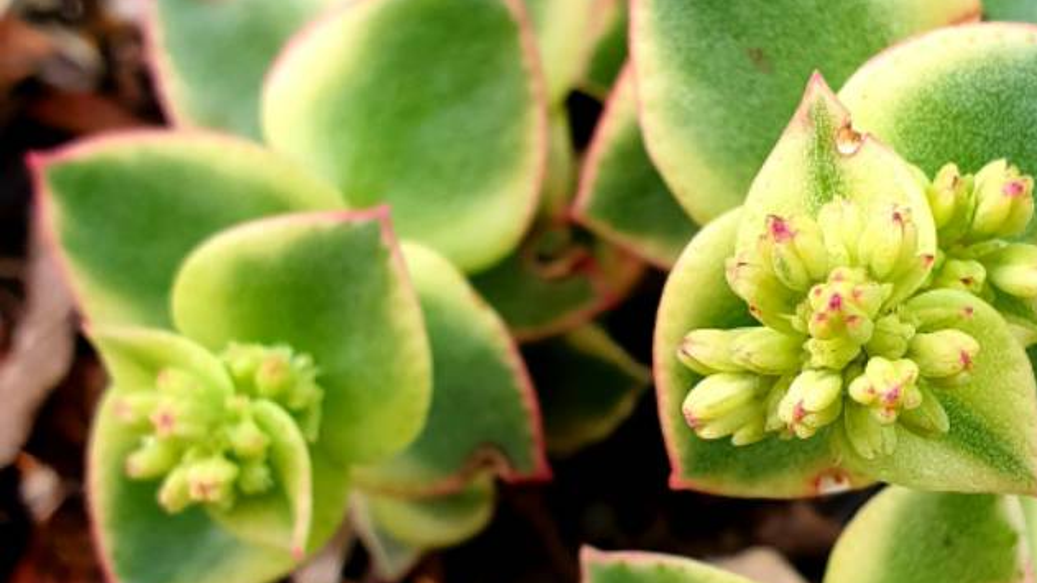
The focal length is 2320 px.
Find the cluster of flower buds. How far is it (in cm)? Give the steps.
Pixel: (827, 337)
Endpoints: (686, 413), (932, 281)
Span in the image = √((932 − 686)² + (413 − 281)²) = 279 px
Real span ≈ 1.8 cm
Depth = focal length × real span ÷ span in the image = 2320 × 1.8 ÷ 279 = 15.0 cm
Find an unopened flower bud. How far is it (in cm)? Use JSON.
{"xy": [944, 353], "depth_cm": 14.4}
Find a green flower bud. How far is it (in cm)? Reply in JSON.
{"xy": [727, 408], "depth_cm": 14.9}
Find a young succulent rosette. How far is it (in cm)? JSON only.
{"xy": [912, 270], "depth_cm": 14.6}
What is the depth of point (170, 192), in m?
0.189
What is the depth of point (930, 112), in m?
0.159
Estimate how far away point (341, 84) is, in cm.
19.1
